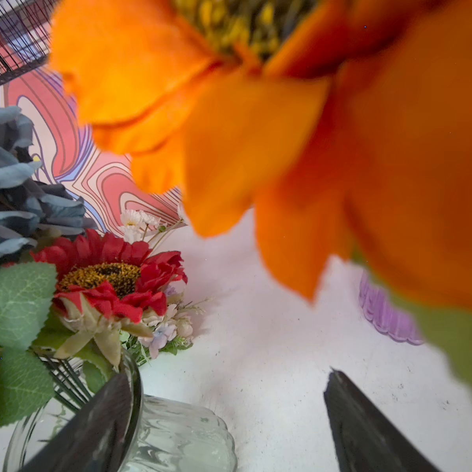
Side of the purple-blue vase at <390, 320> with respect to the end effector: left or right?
right
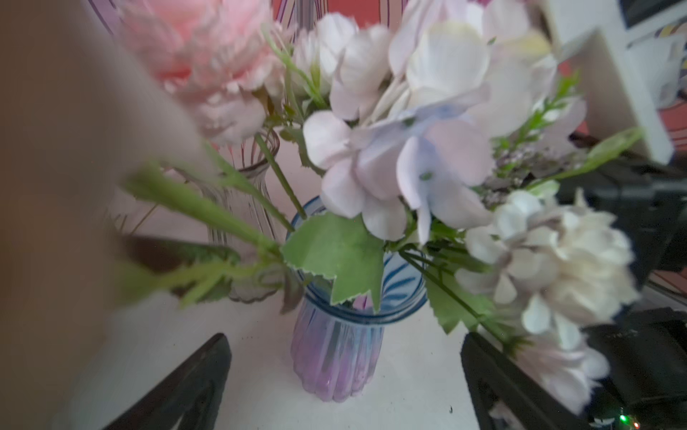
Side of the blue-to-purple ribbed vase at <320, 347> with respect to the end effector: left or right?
left
